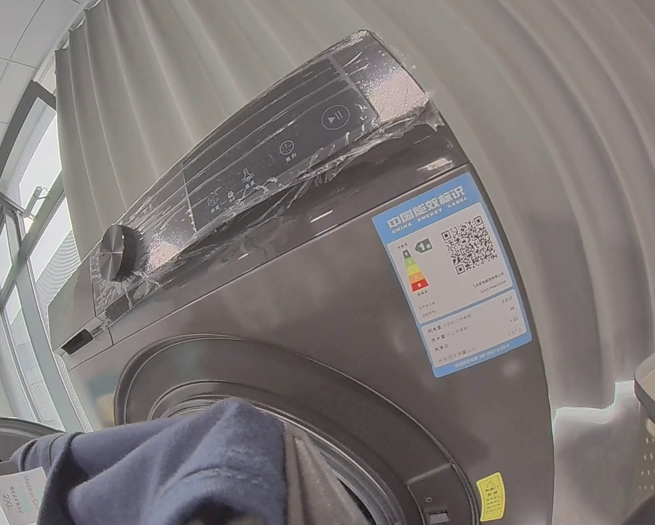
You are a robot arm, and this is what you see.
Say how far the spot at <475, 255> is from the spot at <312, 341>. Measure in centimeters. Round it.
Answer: approx. 12 cm
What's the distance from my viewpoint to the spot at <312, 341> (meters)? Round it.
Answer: approx. 0.19 m
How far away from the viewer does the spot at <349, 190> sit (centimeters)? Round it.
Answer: approx. 17 cm
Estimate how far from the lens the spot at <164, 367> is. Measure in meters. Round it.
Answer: approx. 0.23 m
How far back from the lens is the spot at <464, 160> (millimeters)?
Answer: approx. 156 mm
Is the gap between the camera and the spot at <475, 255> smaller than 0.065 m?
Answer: no
